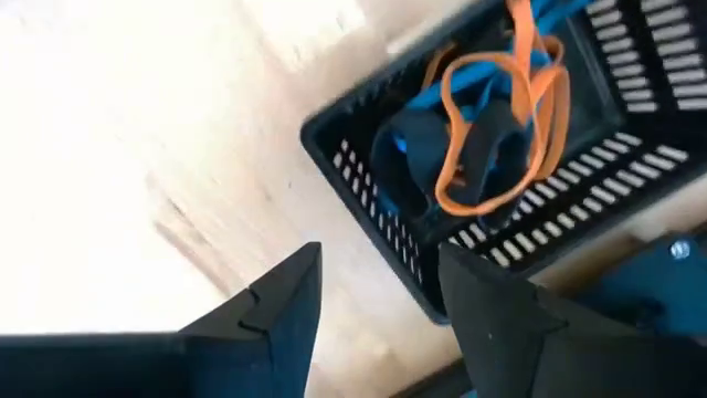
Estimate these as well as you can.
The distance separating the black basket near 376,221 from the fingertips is 4.7 cm.
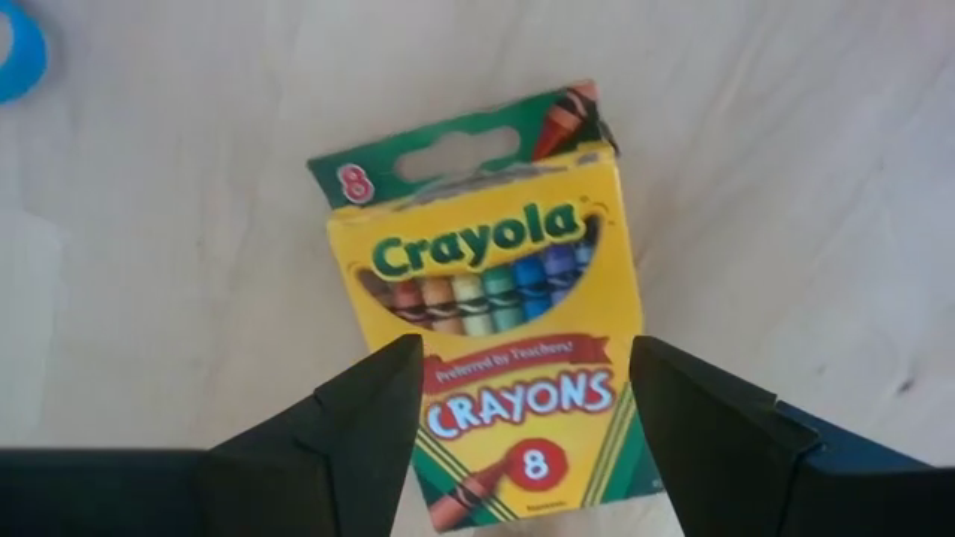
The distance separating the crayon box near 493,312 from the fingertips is 1.3 cm.
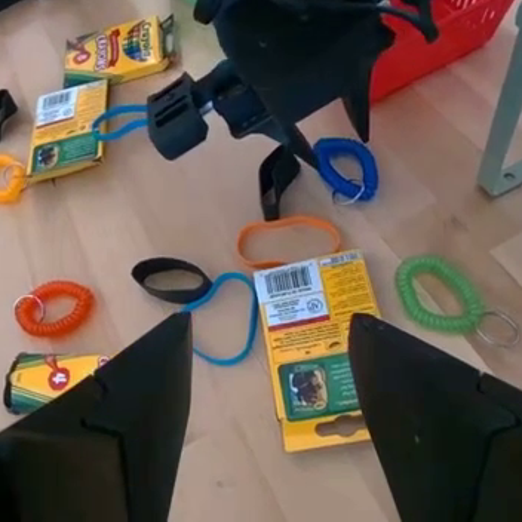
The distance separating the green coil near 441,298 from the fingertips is 21.8 cm.
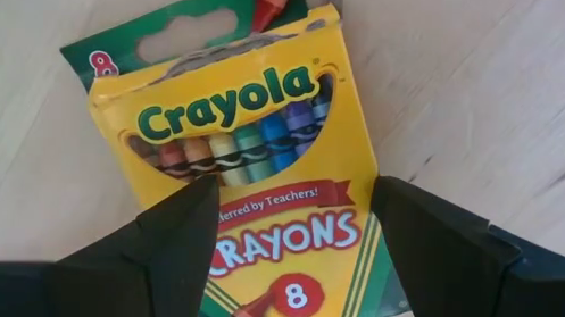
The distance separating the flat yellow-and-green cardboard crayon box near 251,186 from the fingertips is 1.6 cm.
